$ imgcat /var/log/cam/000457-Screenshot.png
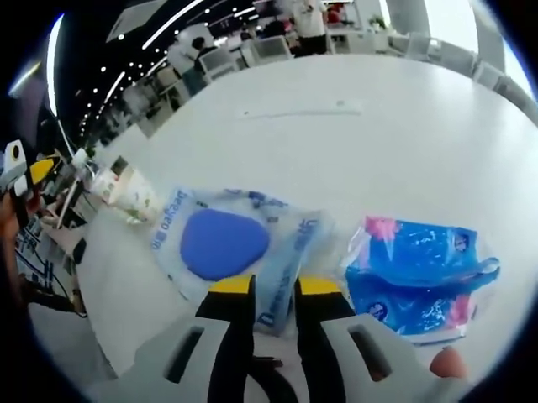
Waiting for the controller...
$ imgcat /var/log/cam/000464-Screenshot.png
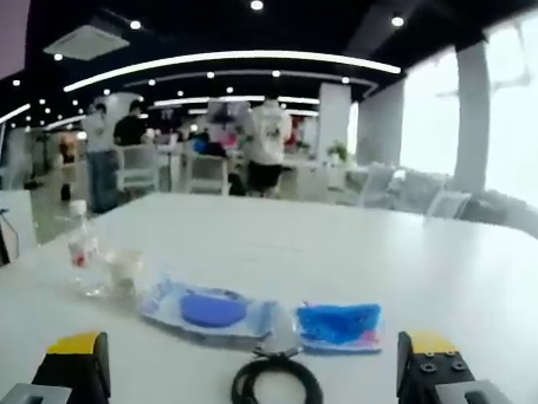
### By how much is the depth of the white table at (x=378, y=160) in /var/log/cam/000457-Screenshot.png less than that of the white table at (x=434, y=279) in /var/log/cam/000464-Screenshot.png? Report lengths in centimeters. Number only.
32.1

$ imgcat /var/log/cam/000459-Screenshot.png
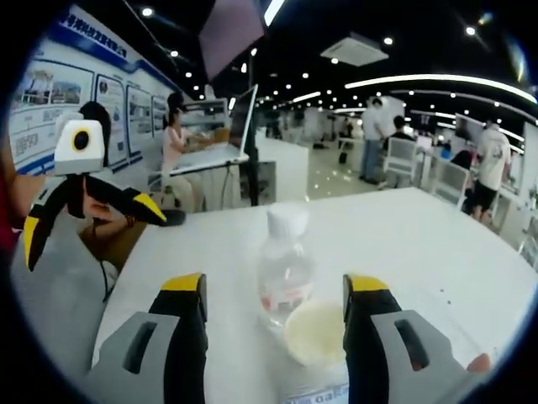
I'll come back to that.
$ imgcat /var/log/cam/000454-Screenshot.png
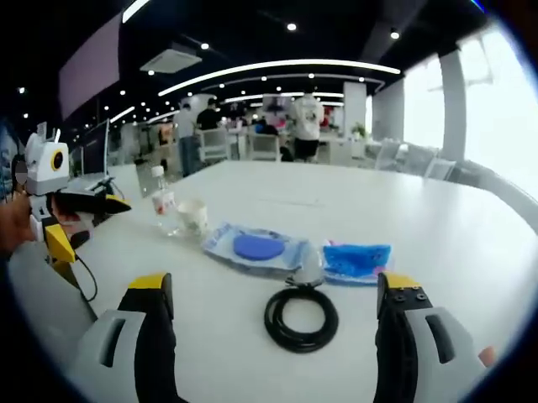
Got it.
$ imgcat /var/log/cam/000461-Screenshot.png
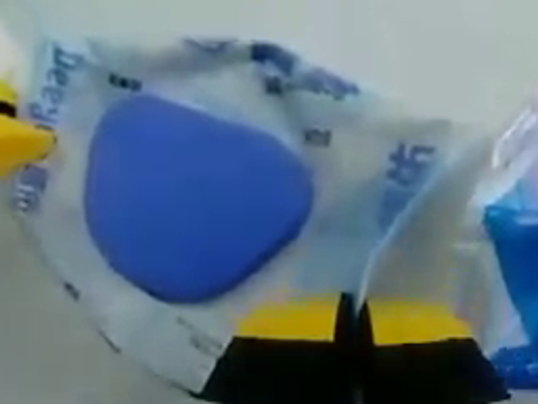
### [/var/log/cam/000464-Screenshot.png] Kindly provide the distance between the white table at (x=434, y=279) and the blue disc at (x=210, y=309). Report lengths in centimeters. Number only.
52.5

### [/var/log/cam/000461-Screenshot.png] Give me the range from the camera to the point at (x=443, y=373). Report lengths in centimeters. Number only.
7.6

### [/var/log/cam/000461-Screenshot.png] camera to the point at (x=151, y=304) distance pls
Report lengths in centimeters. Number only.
17.0

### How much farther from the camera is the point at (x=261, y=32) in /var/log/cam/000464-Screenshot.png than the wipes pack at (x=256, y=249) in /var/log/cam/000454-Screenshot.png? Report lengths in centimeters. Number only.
296.4

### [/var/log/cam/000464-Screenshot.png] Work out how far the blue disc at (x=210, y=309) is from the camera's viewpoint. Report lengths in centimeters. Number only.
36.3

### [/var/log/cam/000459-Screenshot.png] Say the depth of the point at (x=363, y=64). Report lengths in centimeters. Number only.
245.9

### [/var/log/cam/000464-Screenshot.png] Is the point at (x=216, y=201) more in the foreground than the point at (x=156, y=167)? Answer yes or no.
Yes

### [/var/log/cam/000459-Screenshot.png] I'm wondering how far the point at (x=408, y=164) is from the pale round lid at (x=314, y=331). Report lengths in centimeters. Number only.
276.1

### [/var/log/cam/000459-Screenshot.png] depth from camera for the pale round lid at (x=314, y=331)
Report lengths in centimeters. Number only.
12.8

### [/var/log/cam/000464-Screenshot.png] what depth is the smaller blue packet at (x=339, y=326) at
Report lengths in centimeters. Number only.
32.8

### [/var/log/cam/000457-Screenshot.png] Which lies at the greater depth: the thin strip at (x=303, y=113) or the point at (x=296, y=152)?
thin strip at (x=303, y=113)

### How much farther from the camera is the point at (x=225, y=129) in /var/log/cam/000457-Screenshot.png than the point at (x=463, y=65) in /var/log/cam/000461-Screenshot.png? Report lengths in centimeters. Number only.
18.7

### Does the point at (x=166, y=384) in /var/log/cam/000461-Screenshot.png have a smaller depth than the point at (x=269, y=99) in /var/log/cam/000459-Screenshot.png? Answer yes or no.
Yes

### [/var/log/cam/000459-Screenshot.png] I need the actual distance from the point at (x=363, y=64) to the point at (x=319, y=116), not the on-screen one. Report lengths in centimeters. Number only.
221.3

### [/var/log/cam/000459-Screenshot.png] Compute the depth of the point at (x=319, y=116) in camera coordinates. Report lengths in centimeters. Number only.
460.2

